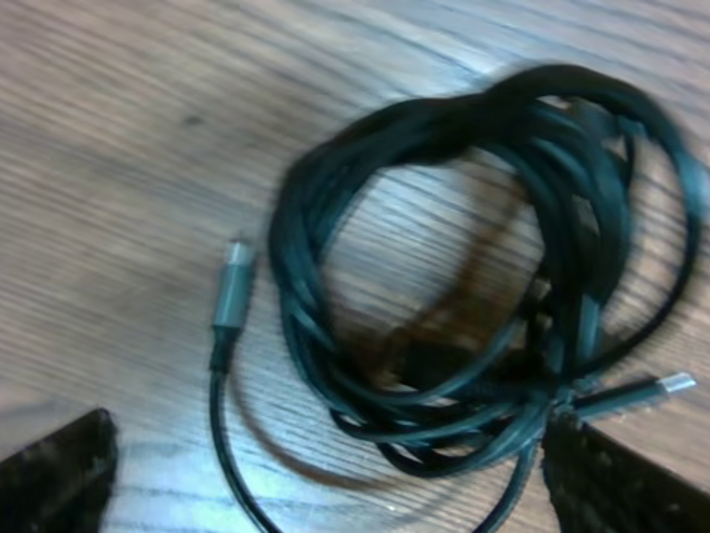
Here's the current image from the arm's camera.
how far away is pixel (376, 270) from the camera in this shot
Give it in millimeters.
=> The camera is 166mm from pixel (376, 270).
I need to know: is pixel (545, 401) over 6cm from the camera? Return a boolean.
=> True
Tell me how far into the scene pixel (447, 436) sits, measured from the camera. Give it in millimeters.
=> It's roughly 153mm from the lens.
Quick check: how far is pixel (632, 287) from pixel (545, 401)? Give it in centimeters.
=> 5.7cm
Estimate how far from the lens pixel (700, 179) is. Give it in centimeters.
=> Approximately 16.6cm.
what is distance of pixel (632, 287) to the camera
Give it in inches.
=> Pixel (632, 287) sits about 6.8in away.
